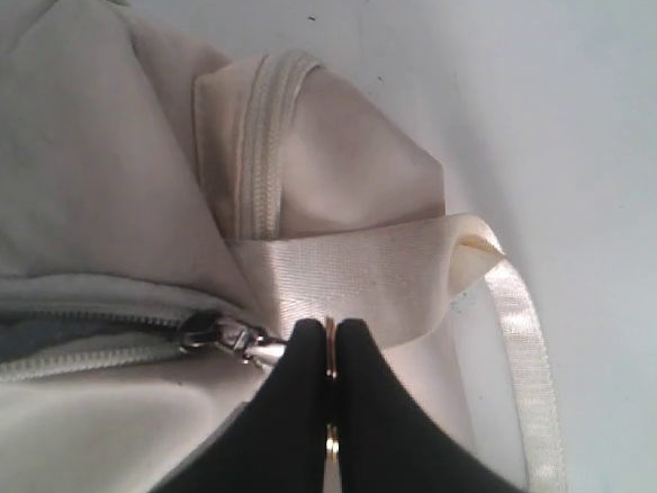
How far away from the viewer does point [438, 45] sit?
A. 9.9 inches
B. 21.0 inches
A
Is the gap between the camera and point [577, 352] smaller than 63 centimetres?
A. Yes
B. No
A
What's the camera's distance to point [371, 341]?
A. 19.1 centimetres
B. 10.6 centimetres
B
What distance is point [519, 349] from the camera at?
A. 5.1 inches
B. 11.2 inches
B
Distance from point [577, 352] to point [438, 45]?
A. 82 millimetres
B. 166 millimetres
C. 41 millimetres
B
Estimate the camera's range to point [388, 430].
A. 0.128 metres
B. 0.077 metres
B
